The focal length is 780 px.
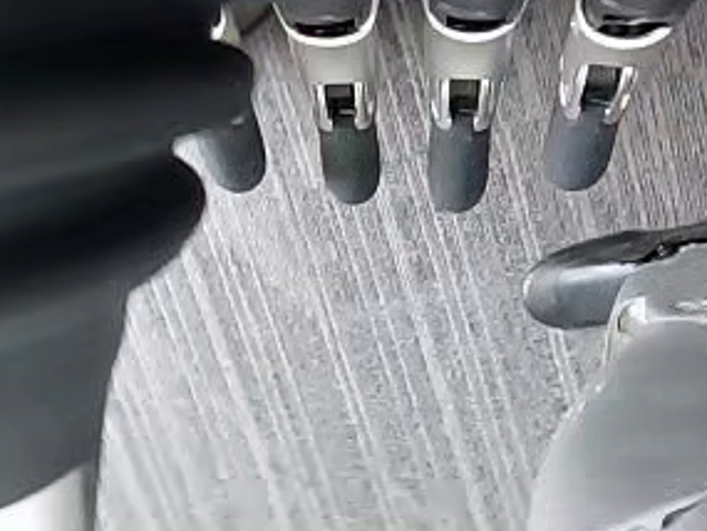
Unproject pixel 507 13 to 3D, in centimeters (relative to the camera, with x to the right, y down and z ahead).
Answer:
(3.0, -4.9, 15.3)

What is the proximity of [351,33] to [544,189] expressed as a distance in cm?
45.1

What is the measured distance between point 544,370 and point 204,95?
0.568 m

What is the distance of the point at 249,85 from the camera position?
0.076 metres

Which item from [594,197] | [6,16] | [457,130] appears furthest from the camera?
[594,197]

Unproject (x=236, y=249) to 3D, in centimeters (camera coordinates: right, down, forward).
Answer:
(-9.2, -1.3, 63.1)

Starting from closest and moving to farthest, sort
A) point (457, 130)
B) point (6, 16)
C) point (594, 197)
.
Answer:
1. point (6, 16)
2. point (457, 130)
3. point (594, 197)

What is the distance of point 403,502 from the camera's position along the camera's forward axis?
667 millimetres

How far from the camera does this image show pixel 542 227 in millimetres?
573

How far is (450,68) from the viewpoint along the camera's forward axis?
0.167 meters

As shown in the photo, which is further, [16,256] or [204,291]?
[204,291]

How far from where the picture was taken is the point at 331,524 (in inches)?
27.10

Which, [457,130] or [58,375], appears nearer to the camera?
[58,375]

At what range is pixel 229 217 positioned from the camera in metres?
0.624

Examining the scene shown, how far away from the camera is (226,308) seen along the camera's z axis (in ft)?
2.127

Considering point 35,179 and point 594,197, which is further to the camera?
point 594,197

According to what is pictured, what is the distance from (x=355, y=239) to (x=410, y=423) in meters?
0.161

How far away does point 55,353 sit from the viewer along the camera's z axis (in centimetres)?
6.2

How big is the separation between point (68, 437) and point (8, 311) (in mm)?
16

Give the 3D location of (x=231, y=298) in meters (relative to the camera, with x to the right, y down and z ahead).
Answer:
(-0.098, 0.027, 0.644)

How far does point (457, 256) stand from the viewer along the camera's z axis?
0.596 metres

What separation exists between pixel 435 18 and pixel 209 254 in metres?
0.503

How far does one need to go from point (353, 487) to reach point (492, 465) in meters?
0.122
